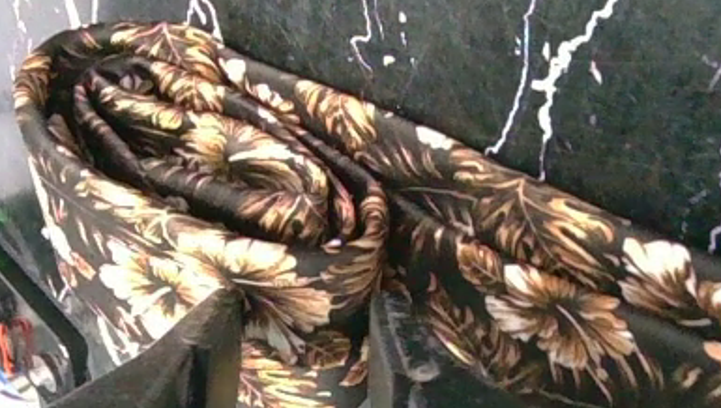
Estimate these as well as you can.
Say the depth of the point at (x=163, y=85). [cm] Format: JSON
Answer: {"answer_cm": 17.2}
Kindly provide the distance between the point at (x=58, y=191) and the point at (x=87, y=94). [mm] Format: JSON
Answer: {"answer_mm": 23}
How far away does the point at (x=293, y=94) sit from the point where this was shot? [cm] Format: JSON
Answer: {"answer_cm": 16.2}
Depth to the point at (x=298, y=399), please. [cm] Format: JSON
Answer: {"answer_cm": 15.3}
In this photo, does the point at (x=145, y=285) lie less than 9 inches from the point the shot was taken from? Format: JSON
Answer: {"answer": true}
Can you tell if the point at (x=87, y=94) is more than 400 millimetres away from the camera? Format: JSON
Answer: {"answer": false}
